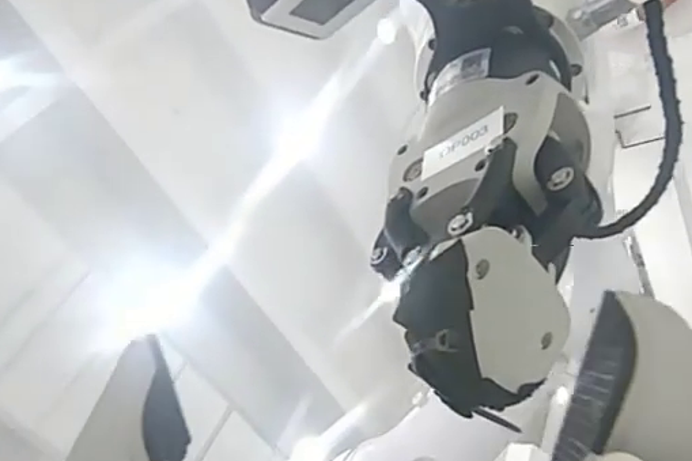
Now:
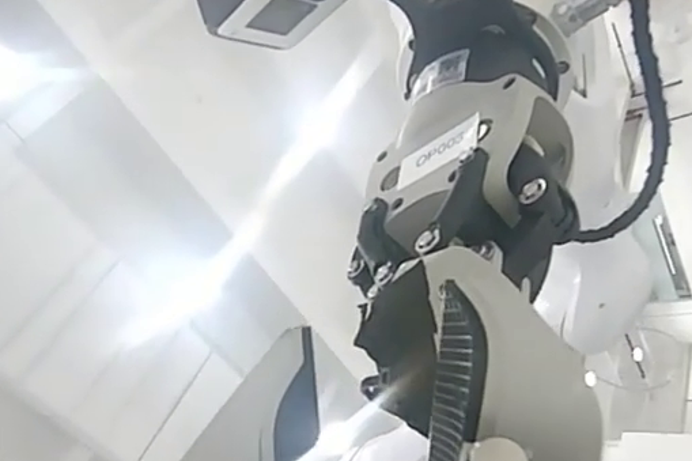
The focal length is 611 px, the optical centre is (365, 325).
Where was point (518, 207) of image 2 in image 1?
[545, 195]
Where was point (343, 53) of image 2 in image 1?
[324, 69]
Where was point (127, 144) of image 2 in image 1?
[103, 153]
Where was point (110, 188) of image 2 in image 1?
[85, 196]
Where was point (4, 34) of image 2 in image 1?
out of view
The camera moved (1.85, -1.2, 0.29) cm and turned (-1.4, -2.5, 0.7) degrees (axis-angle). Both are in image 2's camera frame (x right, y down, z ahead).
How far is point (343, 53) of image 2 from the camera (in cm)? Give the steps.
Match in image 1: (324, 69)
Lens distortion: small
With the camera's turn undone = (324, 69) rotated by (1.4, 2.5, -0.7) degrees = (347, 52)
Parallax in x = 347 − 343 = 4 px, too small to triangulate
Depth by eye ≈ 556.1 cm
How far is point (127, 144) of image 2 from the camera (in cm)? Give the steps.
Match in image 1: (103, 153)
Lens distortion: small
With the camera's turn undone = (103, 153) rotated by (1.4, 2.5, -0.7) degrees = (130, 143)
Parallax in x = 130 − 127 = 3 px, too small to triangulate
Depth by eye ≈ 457.3 cm
